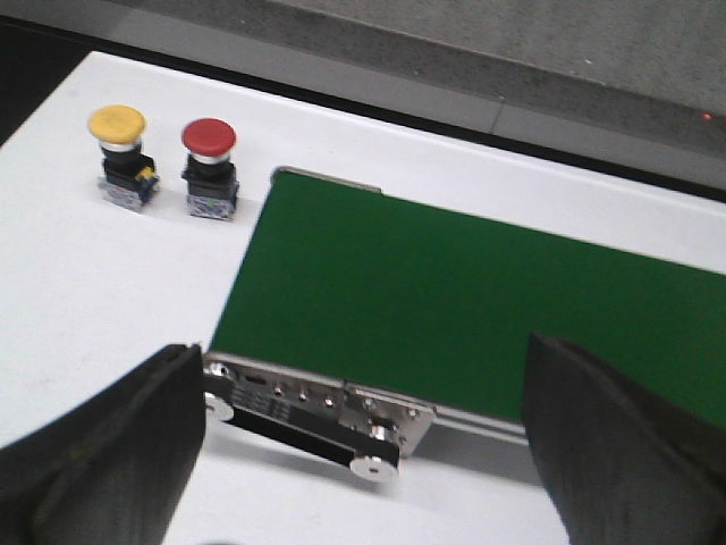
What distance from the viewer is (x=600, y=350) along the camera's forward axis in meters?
0.346

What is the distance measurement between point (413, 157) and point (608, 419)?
1.545ft

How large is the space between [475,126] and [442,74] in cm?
6.9

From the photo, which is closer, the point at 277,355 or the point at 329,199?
the point at 277,355

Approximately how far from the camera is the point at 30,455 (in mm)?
69

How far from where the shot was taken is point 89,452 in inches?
2.80

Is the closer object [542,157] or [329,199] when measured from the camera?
[329,199]

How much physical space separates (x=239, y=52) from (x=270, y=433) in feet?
1.271

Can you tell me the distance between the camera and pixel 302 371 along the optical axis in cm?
30.4

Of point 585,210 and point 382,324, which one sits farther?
point 585,210

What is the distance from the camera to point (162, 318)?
38.9cm

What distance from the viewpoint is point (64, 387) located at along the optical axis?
1.142 feet

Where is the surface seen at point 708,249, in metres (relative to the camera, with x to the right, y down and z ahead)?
(0.321, 0.002, 0.523)

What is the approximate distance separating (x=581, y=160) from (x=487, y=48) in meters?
0.158

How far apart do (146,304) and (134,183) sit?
3.77 inches

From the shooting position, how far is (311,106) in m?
0.571

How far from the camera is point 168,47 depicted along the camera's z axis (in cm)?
56.6

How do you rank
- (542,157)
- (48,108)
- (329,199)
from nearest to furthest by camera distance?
1. (329,199)
2. (48,108)
3. (542,157)

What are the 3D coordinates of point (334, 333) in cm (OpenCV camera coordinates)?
(-1.7, 5.0, 32.4)

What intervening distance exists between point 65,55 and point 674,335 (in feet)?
1.972

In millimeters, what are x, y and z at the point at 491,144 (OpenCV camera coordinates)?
(132, -106, 578)

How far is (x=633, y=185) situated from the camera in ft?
1.862

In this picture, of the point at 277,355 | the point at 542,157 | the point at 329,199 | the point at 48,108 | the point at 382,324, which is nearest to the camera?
the point at 277,355
